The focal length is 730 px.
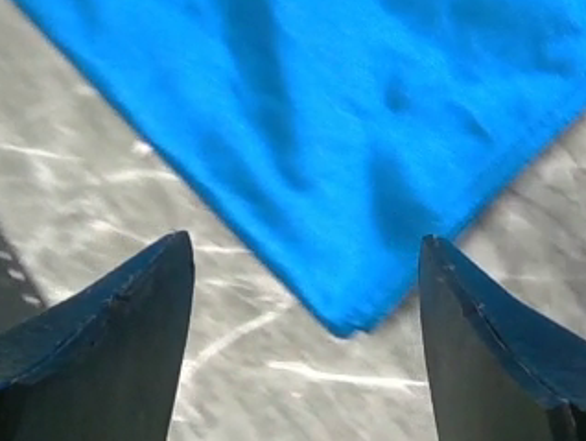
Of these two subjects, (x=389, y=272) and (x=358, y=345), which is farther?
(x=358, y=345)

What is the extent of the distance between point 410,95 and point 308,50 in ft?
0.114

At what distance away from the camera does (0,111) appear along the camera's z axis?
31.4 cm

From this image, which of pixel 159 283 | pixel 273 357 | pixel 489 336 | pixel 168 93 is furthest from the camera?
pixel 273 357

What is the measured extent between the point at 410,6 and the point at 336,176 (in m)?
0.058

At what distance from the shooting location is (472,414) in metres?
0.092

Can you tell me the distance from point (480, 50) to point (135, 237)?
0.543 feet

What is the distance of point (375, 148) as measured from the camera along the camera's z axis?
221mm

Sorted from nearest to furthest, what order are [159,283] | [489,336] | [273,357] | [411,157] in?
[489,336] → [159,283] → [411,157] → [273,357]

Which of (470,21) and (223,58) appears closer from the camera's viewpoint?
(470,21)

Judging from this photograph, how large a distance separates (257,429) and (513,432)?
247 mm

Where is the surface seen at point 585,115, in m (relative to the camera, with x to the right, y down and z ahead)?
(0.079, -0.029, 0.191)

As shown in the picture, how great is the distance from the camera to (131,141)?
0.922 ft

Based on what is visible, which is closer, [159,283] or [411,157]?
[159,283]

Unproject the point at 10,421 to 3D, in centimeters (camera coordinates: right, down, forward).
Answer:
(-2.6, 1.8, 6.9)

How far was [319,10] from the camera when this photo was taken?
8.41 inches

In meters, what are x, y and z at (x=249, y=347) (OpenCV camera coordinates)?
(-0.017, 0.050, 0.292)

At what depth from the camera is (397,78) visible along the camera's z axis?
21.0cm

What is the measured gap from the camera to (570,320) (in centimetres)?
21.8

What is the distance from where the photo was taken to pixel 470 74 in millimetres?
200

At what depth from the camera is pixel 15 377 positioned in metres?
0.080

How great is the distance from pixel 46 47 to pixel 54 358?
227 mm

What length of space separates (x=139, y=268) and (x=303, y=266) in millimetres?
124
